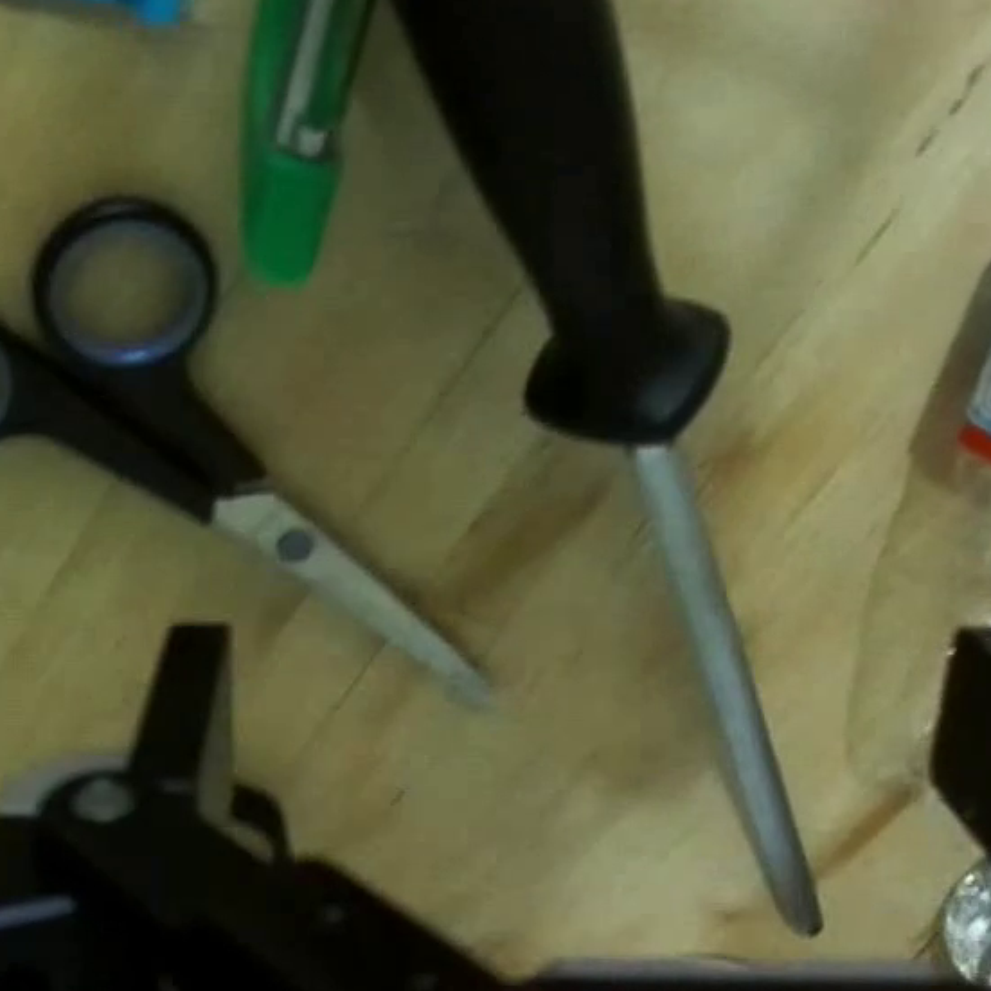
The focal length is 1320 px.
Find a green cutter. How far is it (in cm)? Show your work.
Position in the image: (299, 130)
Opposite edges: (244, 69), (349, 88)
Span in pixels = √((349 − 244)² + (88 − 69)²) = 107 px
Physical span ≈ 1.6 cm
Distance from the camera = focal length × physical span ÷ span in pixels = 1320 × 1.6 ÷ 107 = 19.7 cm
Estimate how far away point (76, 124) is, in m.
0.192
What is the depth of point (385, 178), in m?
0.212
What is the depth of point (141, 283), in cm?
20.8
